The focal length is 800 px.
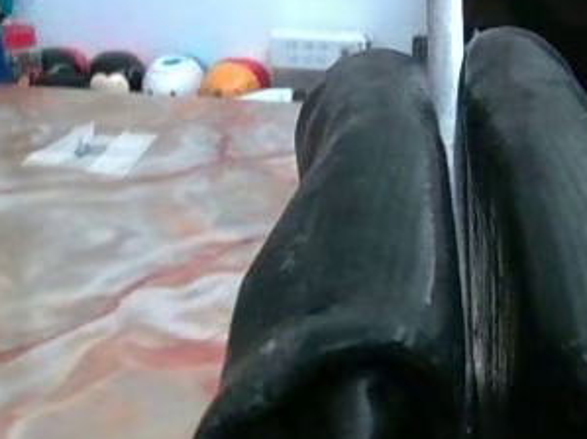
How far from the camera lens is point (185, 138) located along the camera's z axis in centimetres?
77.9

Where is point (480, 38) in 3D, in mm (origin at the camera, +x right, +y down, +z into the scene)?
(22, -22, 93)

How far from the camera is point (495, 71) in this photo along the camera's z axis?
8.5 centimetres

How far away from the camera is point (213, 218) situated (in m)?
0.60

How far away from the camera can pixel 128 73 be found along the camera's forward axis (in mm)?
1389

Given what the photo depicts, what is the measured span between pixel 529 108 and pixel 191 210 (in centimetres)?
54.8

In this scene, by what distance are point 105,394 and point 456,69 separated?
0.34 m

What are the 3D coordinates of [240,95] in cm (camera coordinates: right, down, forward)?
(-8.3, -20.1, 130.6)

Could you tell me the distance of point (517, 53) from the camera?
0.09m

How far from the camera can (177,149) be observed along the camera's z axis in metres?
0.75

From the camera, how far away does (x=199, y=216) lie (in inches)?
23.69

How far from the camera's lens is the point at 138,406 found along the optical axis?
39.4 centimetres

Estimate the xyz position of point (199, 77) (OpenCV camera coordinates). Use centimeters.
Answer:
(-15.5, -23.9, 136.6)

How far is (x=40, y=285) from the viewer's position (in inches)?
20.04
